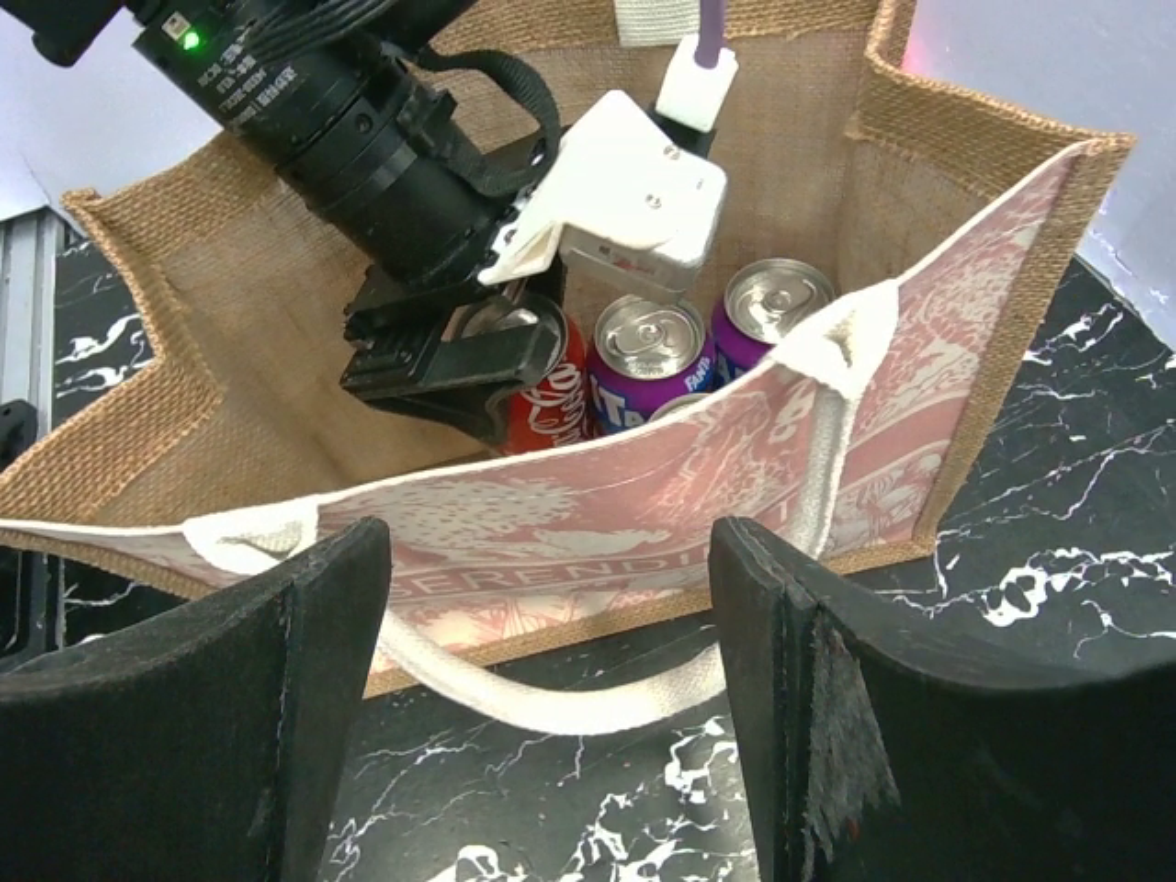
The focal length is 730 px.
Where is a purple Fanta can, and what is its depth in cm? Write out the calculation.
Position in the image: (651, 357)
Opposite edges: (589, 369), (714, 348)
Size in the image = √((714 − 589)² + (369 − 348)²) = 127 px
Actual size ≈ 6.4 cm
Depth = focal length × actual size / size in the image = 730 × 6.4 / 127 = 36.8 cm
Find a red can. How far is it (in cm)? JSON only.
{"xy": [548, 412], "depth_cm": 34.4}
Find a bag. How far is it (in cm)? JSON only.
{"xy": [941, 201], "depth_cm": 23.1}
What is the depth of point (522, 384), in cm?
24.3
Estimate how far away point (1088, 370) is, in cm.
44.5
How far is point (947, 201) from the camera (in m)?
0.230
